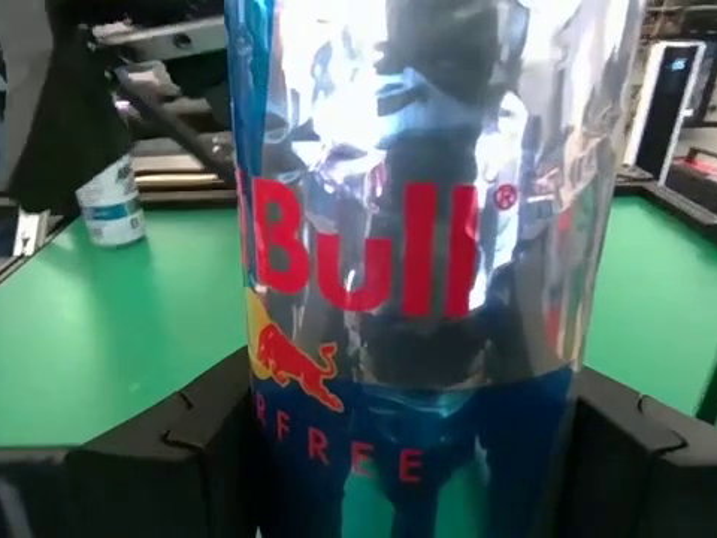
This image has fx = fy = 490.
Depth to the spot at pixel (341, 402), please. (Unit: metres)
0.065 m
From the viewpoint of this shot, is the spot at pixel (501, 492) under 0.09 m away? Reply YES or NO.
YES
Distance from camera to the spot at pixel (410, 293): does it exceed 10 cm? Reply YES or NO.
NO
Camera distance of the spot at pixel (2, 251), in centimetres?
52.6 cm
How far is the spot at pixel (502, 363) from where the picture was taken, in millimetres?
63 mm
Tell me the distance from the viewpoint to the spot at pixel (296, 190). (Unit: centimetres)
6.1 cm
